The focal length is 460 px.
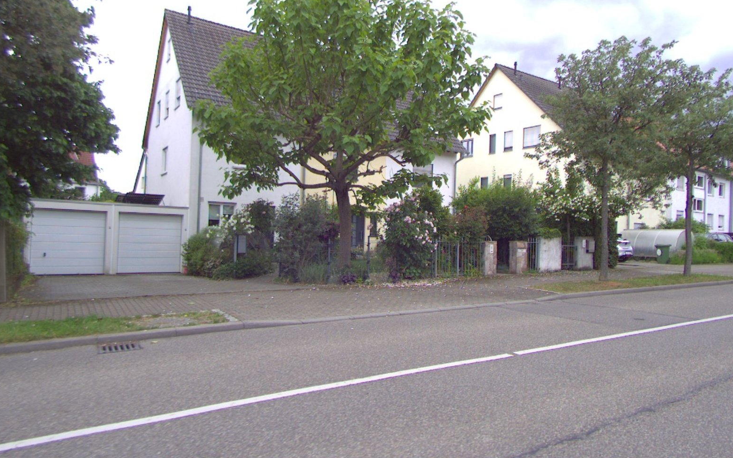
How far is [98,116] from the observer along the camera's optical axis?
32.8 ft

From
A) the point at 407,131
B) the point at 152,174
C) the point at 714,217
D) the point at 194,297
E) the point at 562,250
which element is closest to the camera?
the point at 194,297

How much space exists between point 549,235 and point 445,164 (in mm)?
10315

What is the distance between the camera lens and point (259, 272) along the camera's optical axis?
1481 centimetres

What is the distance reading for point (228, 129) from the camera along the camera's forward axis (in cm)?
1290

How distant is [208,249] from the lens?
15786mm

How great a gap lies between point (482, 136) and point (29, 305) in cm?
2911

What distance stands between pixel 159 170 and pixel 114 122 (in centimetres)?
1318

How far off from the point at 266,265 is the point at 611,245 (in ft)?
45.3

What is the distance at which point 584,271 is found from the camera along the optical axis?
15.7 metres

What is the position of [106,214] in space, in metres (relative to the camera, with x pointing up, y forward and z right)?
(0.51, 16.60, -9.62)

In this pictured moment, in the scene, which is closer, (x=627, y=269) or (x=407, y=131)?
(x=407, y=131)

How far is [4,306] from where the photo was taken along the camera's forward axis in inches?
283

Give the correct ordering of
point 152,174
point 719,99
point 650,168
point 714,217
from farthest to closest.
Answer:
1. point 714,217
2. point 152,174
3. point 650,168
4. point 719,99

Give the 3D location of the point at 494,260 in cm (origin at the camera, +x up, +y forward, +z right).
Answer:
(-108, 1733, 466)

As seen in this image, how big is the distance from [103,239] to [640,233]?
1006 inches

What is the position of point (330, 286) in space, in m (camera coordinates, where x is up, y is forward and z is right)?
(-1.30, 10.92, -0.85)

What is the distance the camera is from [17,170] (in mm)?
10837

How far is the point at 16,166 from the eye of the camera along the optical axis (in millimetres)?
10648

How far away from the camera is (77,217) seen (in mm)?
16193

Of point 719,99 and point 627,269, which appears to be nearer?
point 719,99

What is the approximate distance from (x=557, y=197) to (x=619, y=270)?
3.18 metres

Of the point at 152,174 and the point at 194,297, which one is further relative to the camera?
the point at 152,174
